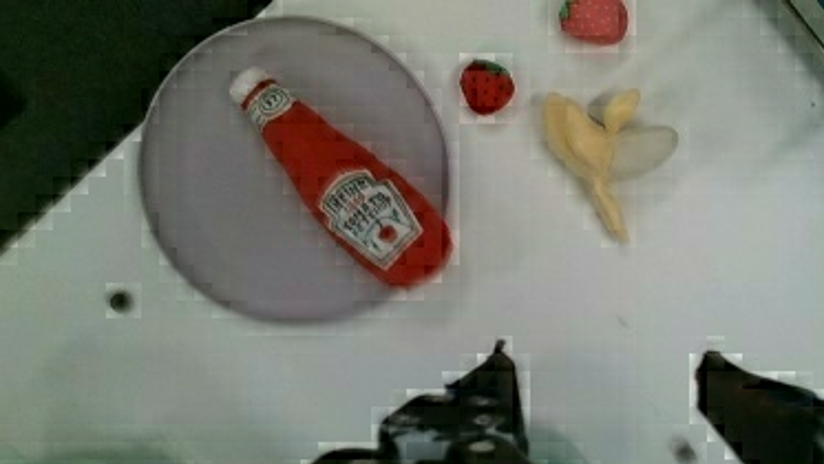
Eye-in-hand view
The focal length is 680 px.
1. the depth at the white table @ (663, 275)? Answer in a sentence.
The depth is 55.8 centimetres.
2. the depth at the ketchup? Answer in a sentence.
The depth is 48.6 centimetres.
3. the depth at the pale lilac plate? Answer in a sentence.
The depth is 52.3 centimetres.
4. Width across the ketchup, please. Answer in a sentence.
I'd put it at 5.6 centimetres.
